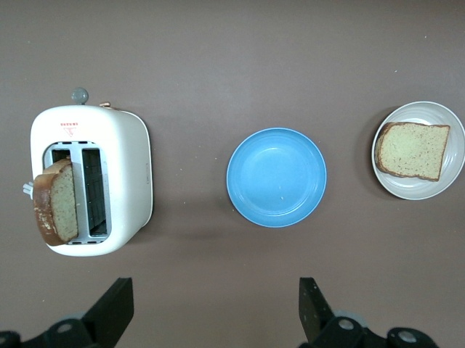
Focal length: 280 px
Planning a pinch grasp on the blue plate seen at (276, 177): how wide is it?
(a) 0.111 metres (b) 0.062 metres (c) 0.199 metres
c
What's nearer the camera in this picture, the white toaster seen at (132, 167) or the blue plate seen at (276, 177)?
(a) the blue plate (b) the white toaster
b
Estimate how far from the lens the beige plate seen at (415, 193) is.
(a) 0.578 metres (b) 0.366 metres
a
